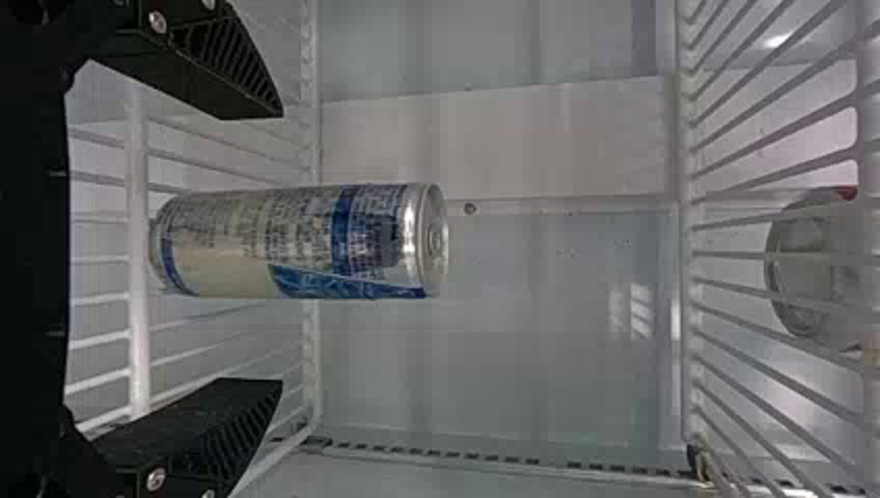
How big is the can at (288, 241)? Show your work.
True size ~ 13.7 cm
Endpoints: (150, 241), (447, 241)
Size in the image = 447 - 150 = 297 px
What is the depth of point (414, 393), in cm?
36.9
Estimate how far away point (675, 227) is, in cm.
32.8
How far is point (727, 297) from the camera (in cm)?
31.8
